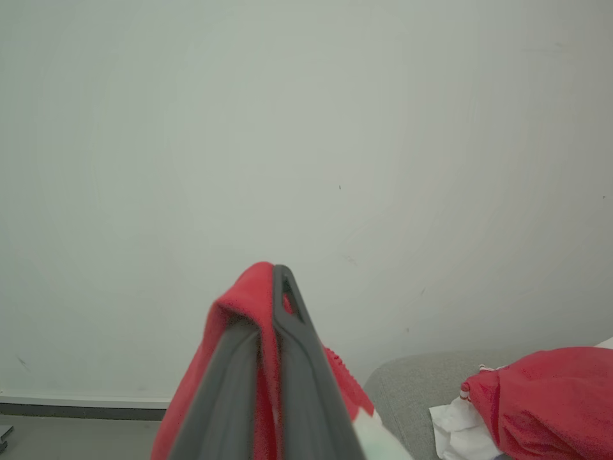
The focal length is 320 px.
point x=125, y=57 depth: 62.9 centimeters
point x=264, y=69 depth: 63.9 centimeters
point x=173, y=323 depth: 72.8 centimeters
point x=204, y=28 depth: 62.3 centimeters
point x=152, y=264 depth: 70.2 centimeters
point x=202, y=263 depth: 70.3 centimeters
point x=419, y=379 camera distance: 42.9 centimeters
